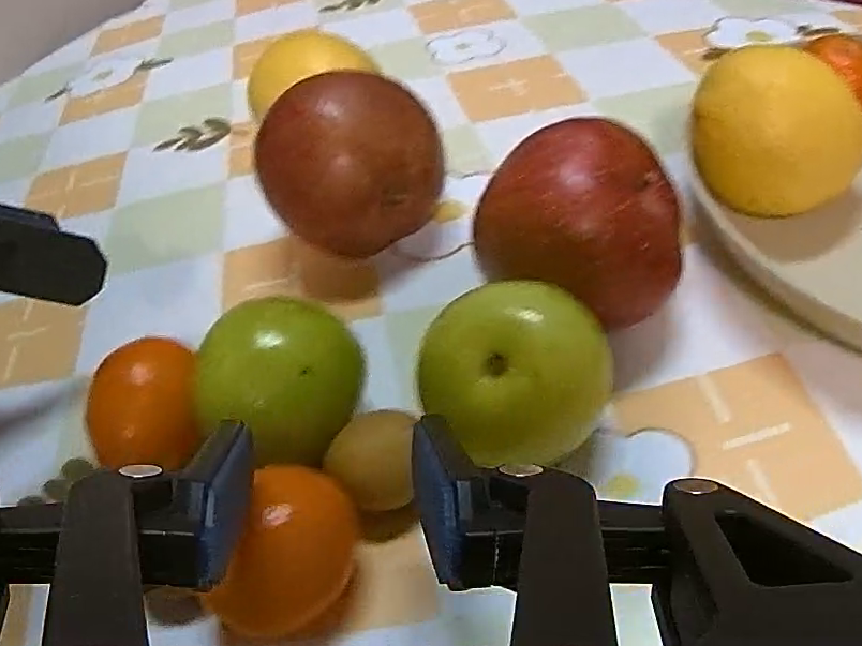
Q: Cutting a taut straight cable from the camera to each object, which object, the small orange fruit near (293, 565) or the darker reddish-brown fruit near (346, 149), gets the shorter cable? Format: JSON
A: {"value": "the small orange fruit"}
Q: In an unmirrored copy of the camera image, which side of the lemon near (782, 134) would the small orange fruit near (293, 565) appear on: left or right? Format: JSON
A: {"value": "left"}
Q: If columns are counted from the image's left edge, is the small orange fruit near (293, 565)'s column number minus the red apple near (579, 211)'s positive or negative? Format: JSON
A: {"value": "negative"}
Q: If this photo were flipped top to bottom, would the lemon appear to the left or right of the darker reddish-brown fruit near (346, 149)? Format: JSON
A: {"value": "right"}
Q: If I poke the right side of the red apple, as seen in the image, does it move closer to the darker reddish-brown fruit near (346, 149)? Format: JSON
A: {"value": "yes"}
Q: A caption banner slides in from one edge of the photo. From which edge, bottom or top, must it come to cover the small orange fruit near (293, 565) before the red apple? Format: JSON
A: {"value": "bottom"}
